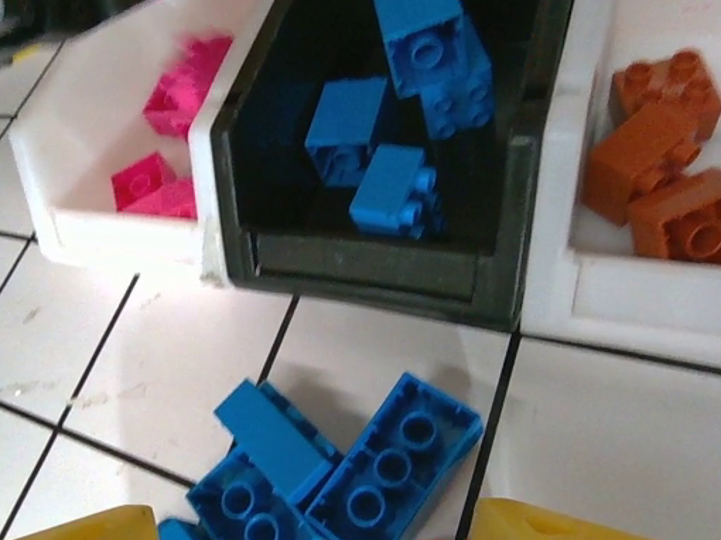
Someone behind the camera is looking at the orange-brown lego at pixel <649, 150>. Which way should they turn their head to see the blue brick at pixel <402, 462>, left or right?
left
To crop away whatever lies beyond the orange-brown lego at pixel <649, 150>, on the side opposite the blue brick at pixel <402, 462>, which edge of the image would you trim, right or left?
right
